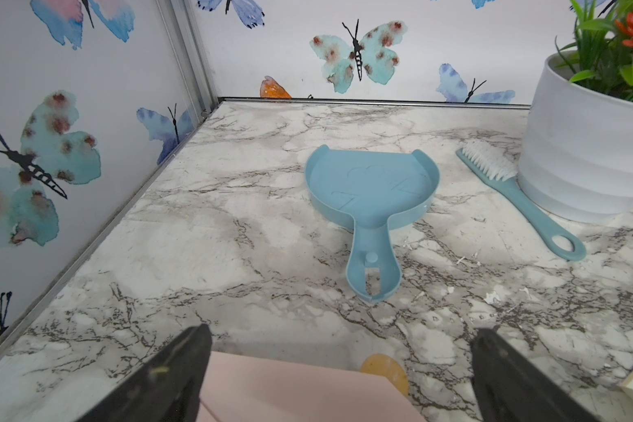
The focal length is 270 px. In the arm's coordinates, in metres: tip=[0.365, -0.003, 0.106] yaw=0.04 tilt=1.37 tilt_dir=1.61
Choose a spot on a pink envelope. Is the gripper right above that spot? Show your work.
Pink envelope: at (252, 389)
Where the gripper would land: below the image
Error right in the image ≈ -0.051 m
Error up in the image ≈ 0.015 m
Image right, in the arm's axes = (cos(yaw), sin(yaw)) = (cos(0.04), sin(0.04)) = (0.999, 0.040)
Image up, in the arm's axes = (-sin(yaw), cos(yaw)) = (-0.040, 0.999)
Move = error right × image right + error up × image up = -0.051 × (0.999, 0.040) + 0.015 × (-0.040, 0.999) = (-0.052, 0.013) m
Goal = tip + move = (0.365, -0.003) + (-0.052, 0.013) = (0.313, 0.010) m
Distance to move = √((-0.052)² + 0.013²) = 0.054 m
Lined up (within 0.02 m)? 0.054 ≥ 0.02, so no
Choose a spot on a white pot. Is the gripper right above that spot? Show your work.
White pot: at (605, 148)
Where the gripper would land: below the image
Error right in the image ≈ 0.198 m
Error up in the image ≈ 0.128 m
Image right, in the arm's axes = (cos(yaw), sin(yaw)) = (cos(0.04), sin(0.04)) = (0.999, 0.040)
Image up, in the arm's axes = (-sin(yaw), cos(yaw)) = (-0.040, 0.999)
Move = error right × image right + error up × image up = 0.198 × (0.999, 0.040) + 0.128 × (-0.040, 0.999) = (0.193, 0.136) m
Goal = tip + move = (0.365, -0.003) + (0.193, 0.136) = (0.558, 0.133) m
Distance to move = √(0.193² + 0.136²) = 0.236 m
Lined up (within 0.02 m)? 0.236 ≥ 0.02, so no
